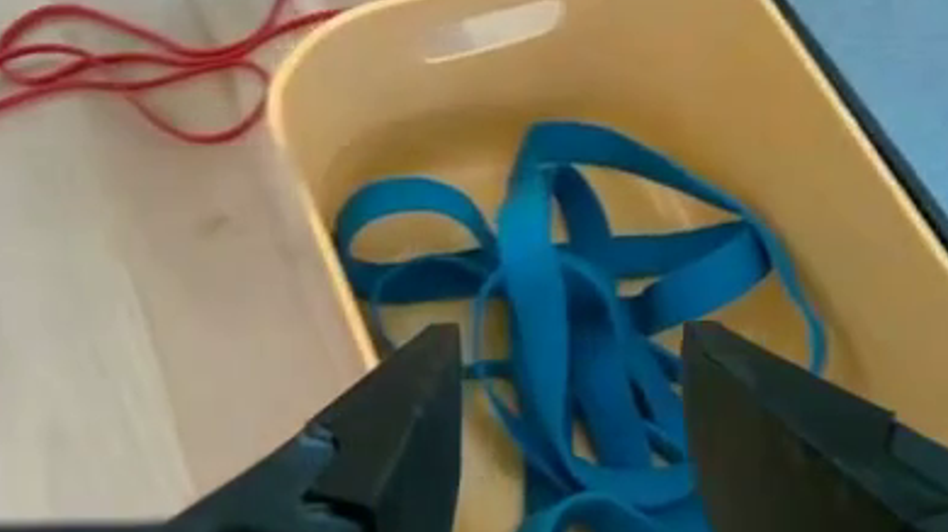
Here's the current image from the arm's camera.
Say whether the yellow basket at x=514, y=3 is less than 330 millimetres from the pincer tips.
yes
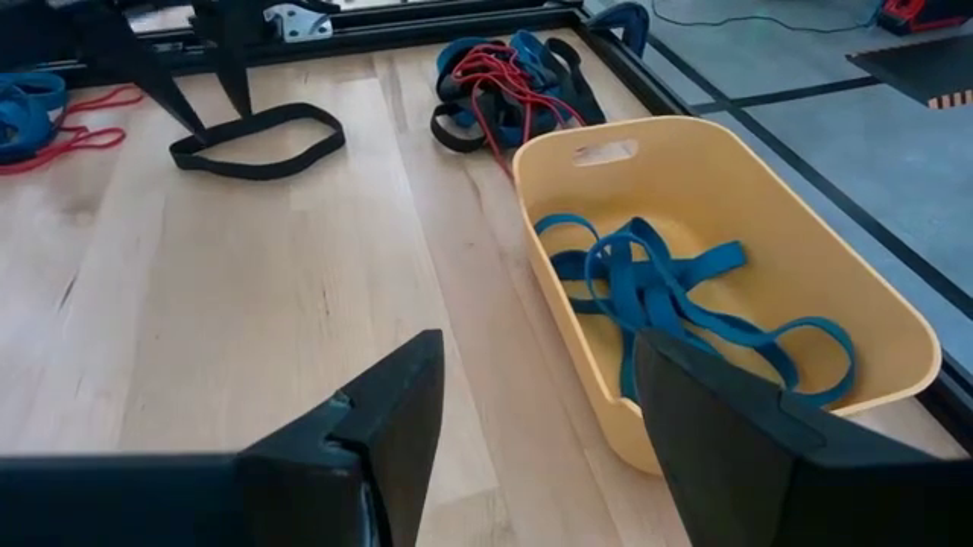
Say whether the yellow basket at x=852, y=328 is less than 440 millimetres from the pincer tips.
yes
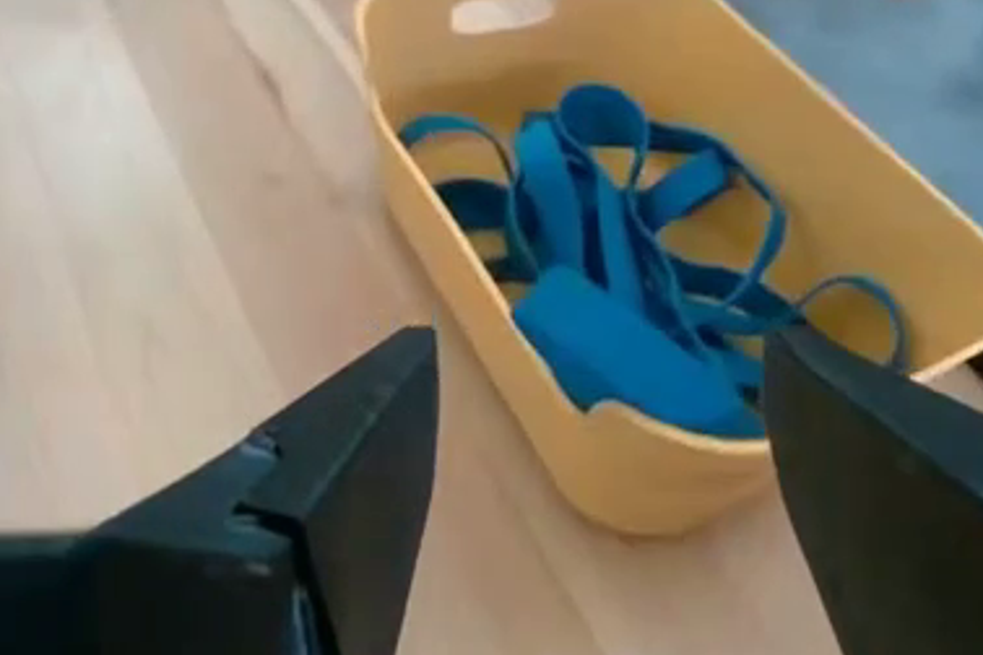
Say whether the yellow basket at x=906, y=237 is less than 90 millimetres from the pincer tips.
no
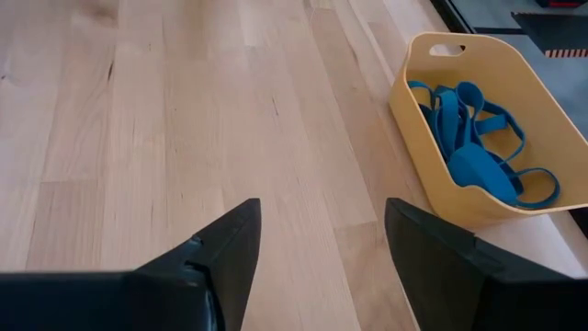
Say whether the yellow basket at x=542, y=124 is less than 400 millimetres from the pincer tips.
yes
